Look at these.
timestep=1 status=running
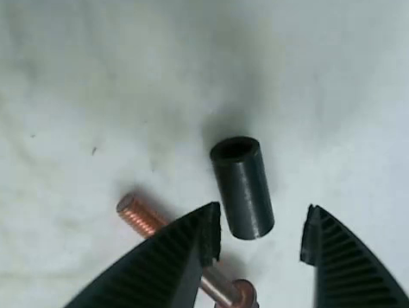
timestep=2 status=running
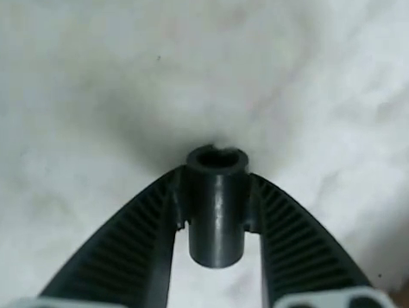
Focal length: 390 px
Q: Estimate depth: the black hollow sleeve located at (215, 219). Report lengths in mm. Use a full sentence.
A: The estimated depth of the black hollow sleeve located at (215, 219) from the camera is 128 mm.
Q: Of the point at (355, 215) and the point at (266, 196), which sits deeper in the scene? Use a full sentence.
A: Between the point at (355, 215) and the point at (266, 196), the one lying at greater depth is the point at (355, 215).
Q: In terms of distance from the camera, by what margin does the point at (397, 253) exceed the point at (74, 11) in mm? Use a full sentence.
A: Depth-wise, the point at (397, 253) exceeds the point at (74, 11) by 42 mm.
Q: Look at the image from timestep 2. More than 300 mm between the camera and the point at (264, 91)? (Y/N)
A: N
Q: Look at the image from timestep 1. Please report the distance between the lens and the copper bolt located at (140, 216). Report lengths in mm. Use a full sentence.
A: The camera sees the copper bolt located at (140, 216) at a depth of 162 mm.
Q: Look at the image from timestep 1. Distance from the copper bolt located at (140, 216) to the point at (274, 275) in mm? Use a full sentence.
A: The real-world distance between the point at (274, 275) and the copper bolt located at (140, 216) is approximately 101 mm.
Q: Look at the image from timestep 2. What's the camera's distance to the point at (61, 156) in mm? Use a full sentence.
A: Measured from the camera, the point at (61, 156) is 143 mm away.
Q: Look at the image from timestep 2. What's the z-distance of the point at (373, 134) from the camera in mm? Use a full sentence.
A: From the lens, the point at (373, 134) is about 135 mm away.
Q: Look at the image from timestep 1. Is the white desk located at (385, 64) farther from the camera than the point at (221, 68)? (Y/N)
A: Y
